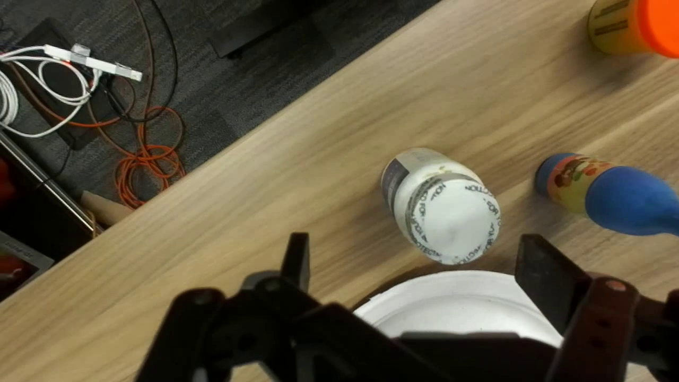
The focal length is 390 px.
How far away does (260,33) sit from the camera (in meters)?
1.164

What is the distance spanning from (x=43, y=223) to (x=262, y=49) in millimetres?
902

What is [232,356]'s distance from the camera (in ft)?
0.369

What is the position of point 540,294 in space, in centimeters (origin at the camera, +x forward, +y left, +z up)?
(14.1, -7.2, -3.7)

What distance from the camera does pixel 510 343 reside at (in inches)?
3.68

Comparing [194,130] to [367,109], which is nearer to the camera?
[367,109]

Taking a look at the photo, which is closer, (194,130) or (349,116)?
(349,116)

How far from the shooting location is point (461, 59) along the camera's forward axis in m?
0.234

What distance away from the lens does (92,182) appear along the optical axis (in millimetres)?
1344

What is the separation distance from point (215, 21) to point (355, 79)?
1.179 metres

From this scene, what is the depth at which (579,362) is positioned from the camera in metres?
0.077

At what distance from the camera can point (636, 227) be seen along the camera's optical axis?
7.01 inches

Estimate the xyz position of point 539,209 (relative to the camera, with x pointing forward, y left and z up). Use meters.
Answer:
(0.257, -0.131, -0.011)

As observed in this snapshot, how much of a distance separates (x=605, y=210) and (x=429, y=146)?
9.9 centimetres

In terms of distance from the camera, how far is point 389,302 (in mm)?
248

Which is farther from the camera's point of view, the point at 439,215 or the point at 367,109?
the point at 367,109

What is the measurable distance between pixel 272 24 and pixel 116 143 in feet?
2.189

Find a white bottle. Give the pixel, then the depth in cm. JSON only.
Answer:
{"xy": [454, 219], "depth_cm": 17.0}
